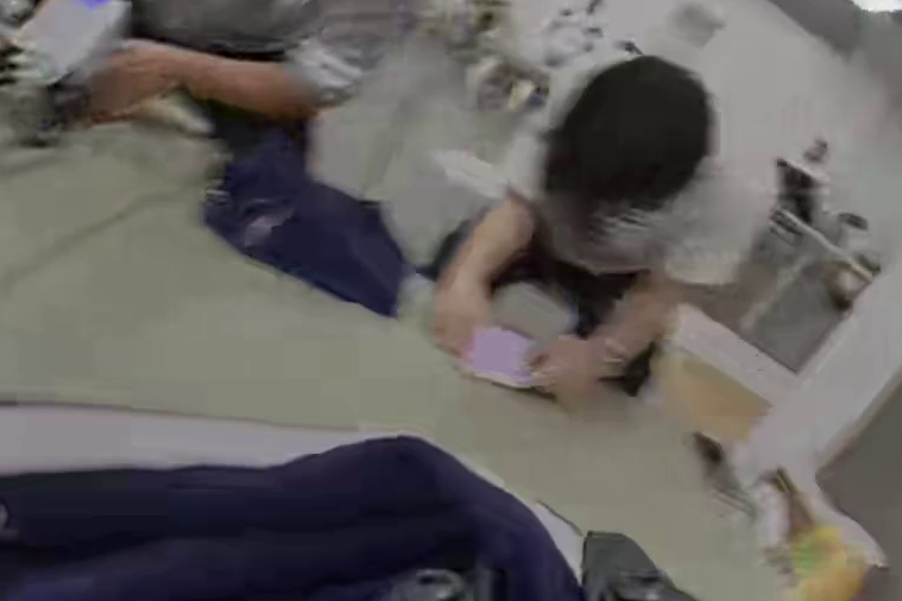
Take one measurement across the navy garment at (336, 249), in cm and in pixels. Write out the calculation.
Real size ≈ 27.6 cm
Edge pixels: (225, 163), (399, 298)
Apparent size = √((399 - 225)² + (298 - 163)²) = 220 px
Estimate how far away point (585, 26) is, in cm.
865.1
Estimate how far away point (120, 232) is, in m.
0.64
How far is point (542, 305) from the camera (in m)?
1.31
